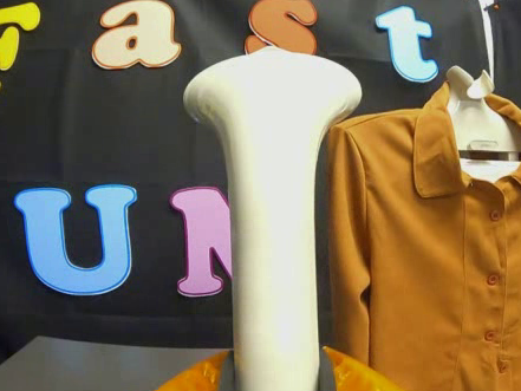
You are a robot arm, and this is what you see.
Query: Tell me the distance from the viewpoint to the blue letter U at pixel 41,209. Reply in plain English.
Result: In camera coordinates, the blue letter U at pixel 41,209 has a depth of 82.7 centimetres.
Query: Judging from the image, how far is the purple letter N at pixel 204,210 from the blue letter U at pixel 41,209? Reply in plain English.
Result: A string stretched from the purple letter N at pixel 204,210 to the blue letter U at pixel 41,209 would measure 41.9 centimetres.
